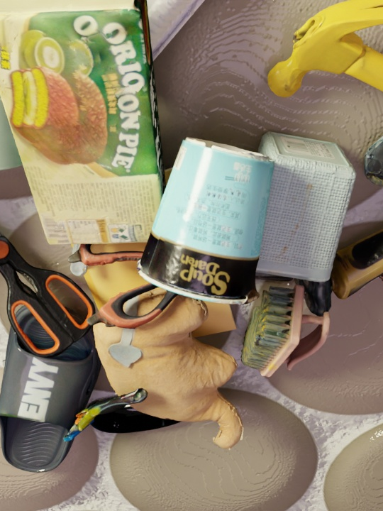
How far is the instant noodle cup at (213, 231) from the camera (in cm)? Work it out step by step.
Endpoints: (227, 145), (188, 297)
Real size ≈ 13.3 cm
Apparent size = √((227 - 188)² + (297 - 145)²) = 157 px
Focal length ≈ 650 px
Distance = focal length × real size / apparent size = 650 × 13.3 / 157 = 55.1 cm
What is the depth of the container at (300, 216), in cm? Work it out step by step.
Endpoints: (306, 137), (306, 280)
Real size ≈ 13.5 cm
Apparent size = 280 - 137 = 143 px
Distance = focal length × real size / apparent size = 650 × 13.5 / 143 = 61.4 cm
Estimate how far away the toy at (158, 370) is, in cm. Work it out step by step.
Endpoints: (95, 325), (239, 440)
Real size ≈ 20.2 cm
Apparent size = √((239 - 95)² + (440 - 325)²) = 184 px
Distance = focal length × real size / apparent size = 650 × 20.2 / 184 = 71.4 cm
